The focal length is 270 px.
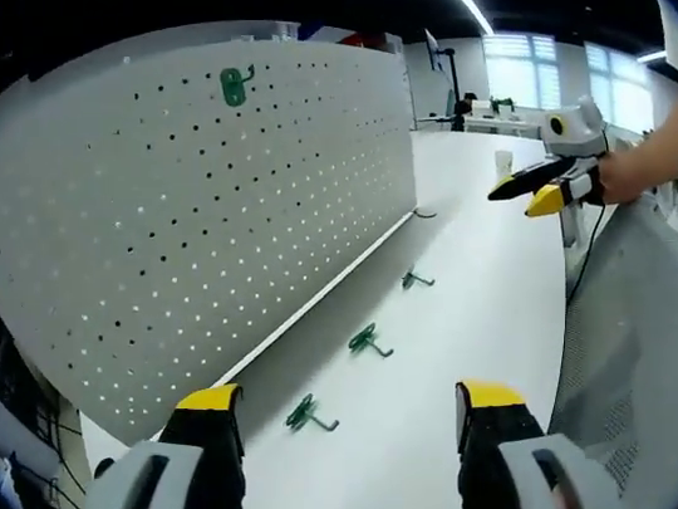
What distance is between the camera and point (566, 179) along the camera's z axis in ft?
0.652

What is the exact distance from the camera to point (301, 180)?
1.087 ft

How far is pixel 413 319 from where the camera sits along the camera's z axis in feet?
1.087

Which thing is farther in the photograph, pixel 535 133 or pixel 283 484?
pixel 535 133

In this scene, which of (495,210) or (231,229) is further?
(495,210)

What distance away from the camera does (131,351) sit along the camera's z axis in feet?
0.633

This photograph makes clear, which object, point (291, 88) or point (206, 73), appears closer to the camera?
point (206, 73)

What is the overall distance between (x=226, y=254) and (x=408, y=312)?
0.793 ft

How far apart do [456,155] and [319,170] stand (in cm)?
95.8

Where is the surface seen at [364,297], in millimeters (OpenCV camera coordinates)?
(38, 63, 391)

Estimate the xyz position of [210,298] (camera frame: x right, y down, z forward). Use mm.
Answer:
(-141, 47, 264)

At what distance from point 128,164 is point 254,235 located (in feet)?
0.539

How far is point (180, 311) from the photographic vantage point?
0.776 ft

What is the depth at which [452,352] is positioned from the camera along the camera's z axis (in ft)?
0.896

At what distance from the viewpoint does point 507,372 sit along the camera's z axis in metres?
0.227

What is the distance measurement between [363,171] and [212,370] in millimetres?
372

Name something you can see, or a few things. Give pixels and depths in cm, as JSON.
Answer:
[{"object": "perforated mounting plate", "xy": [195, 207], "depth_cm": 23.3}, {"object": "white table", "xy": [468, 270], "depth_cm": 39.1}]

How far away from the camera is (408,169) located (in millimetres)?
552
